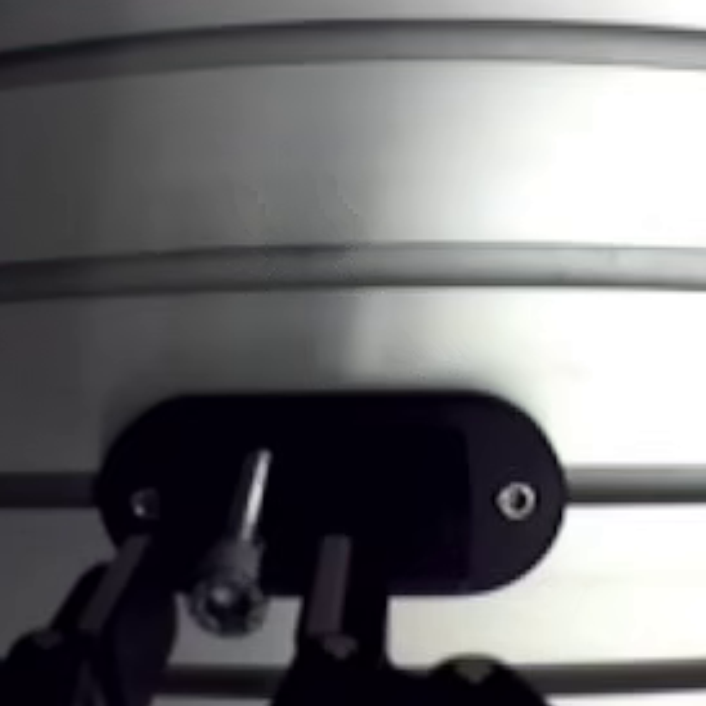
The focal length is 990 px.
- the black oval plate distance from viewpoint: 8 inches
